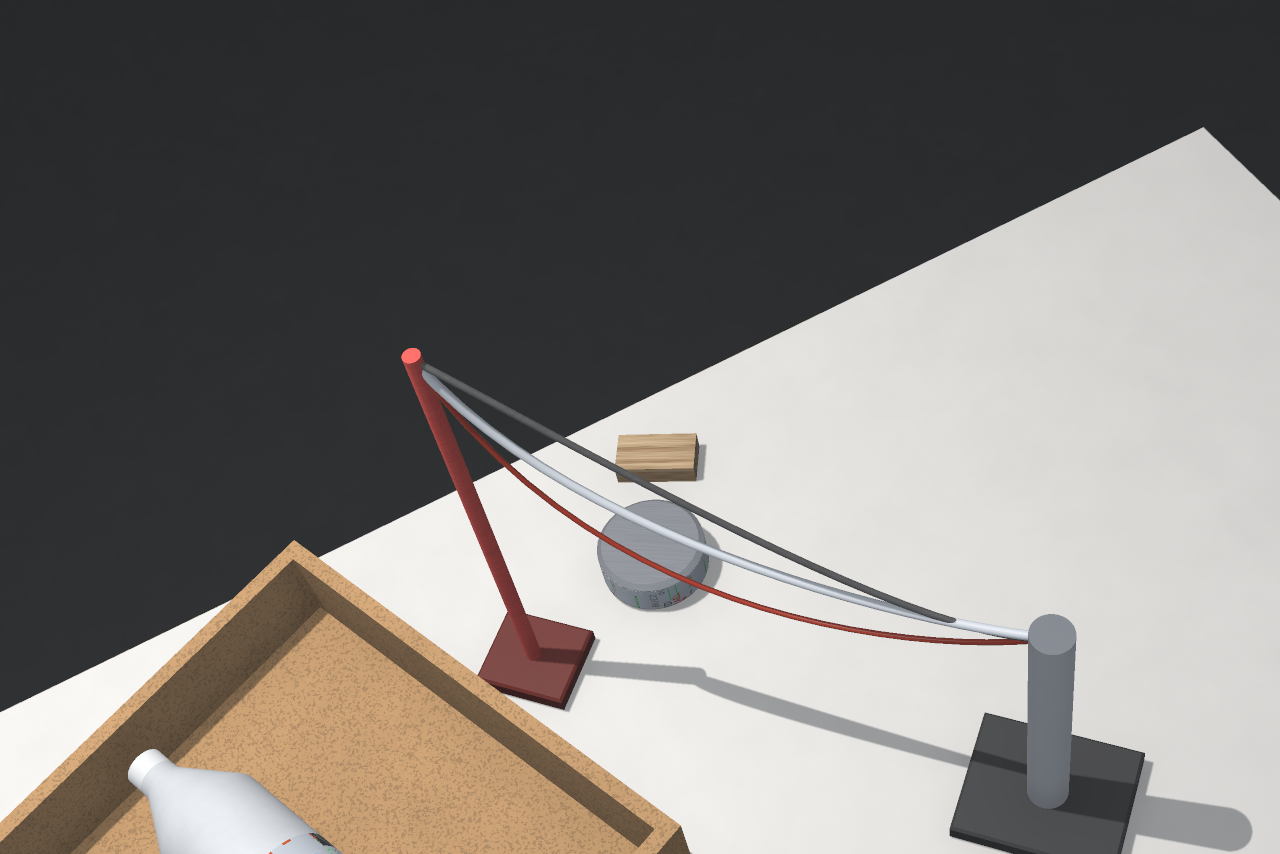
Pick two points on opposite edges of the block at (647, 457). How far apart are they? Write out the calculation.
Actual size ~ 6.7 cm
Edges: (616, 457), (697, 457)
Size in pixels = 697 - 616 = 81 px
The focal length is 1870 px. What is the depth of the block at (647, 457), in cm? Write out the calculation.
Distance = focal length * actual size / size in pixels = 1870 * 6.7 / 81 = 154.7 cm
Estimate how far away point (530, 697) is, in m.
1.420
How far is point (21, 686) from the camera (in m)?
2.586
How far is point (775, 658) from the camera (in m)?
1.415
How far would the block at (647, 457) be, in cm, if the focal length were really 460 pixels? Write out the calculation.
Distance = focal length * actual size / size in pixels = 460 * 6.7 / 81 = 38.0 cm
